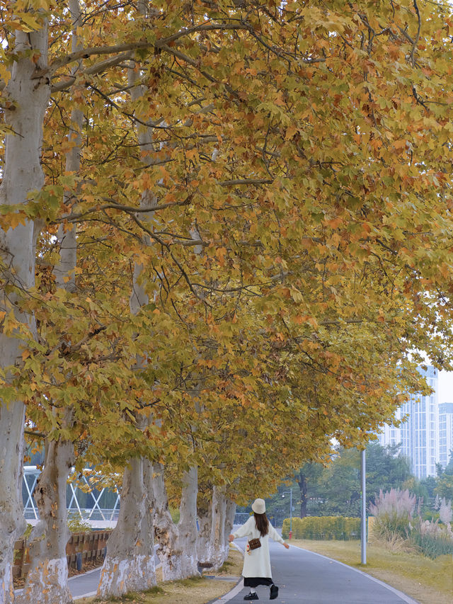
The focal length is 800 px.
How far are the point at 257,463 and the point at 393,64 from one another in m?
21.7

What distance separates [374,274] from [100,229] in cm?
540

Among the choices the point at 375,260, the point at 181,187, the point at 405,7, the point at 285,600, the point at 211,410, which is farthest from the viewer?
the point at 211,410

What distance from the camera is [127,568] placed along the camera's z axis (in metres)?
14.1

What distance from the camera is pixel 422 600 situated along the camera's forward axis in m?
16.9

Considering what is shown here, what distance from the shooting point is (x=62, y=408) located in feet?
36.7

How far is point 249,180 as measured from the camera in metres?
8.98

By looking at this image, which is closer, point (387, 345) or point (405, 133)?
point (405, 133)

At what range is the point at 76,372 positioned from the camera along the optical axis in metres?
8.52

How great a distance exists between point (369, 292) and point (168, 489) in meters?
21.8

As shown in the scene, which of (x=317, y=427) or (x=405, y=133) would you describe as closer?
(x=405, y=133)

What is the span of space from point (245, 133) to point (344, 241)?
1.58 m

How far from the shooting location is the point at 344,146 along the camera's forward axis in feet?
23.5

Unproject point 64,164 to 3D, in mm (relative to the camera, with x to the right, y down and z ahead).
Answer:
(-2443, -2065, 11969)

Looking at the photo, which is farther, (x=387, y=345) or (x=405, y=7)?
(x=387, y=345)

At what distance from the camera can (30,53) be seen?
25.6 ft

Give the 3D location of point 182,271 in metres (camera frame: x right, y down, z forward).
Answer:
(-0.49, -0.34, 9.02)

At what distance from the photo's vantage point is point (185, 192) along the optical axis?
30.3 feet

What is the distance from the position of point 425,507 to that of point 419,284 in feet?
242

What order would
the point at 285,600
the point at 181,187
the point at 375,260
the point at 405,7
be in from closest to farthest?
the point at 405,7, the point at 181,187, the point at 375,260, the point at 285,600

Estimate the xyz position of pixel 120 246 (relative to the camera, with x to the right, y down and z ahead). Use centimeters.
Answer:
(-140, -74, 1052)

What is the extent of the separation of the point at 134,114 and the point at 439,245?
735 centimetres

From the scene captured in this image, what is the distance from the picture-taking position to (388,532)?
3759 centimetres
